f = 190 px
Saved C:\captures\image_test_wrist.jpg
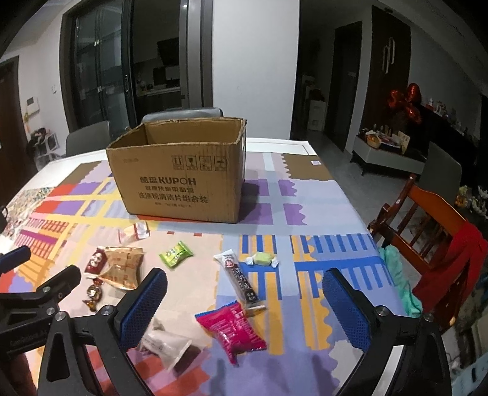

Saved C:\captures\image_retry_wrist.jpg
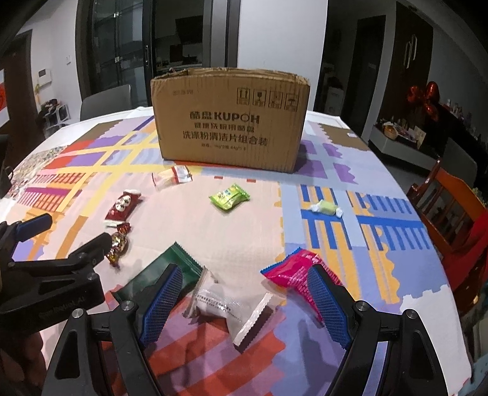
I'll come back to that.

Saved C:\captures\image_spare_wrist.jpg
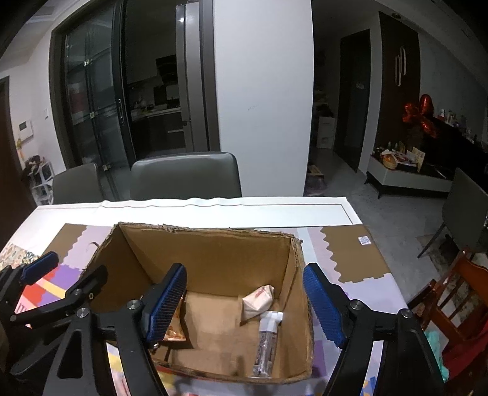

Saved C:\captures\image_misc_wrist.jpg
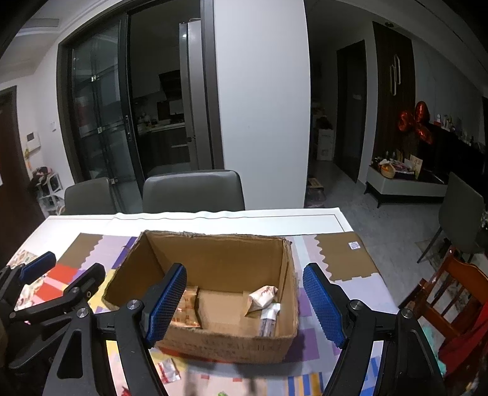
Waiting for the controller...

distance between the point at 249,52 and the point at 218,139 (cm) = 63.7
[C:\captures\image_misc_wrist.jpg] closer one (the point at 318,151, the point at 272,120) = point at 272,120
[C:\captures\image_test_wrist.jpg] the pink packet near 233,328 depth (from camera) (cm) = 17.2
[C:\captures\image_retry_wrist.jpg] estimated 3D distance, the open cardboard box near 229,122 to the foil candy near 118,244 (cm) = 21.8
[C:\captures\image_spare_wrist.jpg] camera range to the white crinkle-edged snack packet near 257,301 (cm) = 23.2
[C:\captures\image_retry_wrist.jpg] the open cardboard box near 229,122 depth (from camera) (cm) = 26.5
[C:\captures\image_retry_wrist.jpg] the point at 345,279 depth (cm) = 17.6
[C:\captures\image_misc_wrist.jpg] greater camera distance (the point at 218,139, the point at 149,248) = point at 218,139
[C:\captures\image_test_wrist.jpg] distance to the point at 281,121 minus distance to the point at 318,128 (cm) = -188.6
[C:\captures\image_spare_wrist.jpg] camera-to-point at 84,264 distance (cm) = 33.3
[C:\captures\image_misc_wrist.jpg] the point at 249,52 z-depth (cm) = 96.6
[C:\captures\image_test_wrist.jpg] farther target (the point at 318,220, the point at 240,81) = point at 240,81
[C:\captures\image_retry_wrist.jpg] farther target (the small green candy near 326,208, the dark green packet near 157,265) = small green candy
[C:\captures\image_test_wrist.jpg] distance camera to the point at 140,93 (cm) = 291.0
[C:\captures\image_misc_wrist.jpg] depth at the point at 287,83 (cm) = 106.5
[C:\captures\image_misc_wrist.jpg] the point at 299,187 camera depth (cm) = 141.6
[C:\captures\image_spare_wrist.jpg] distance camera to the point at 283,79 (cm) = 100.0
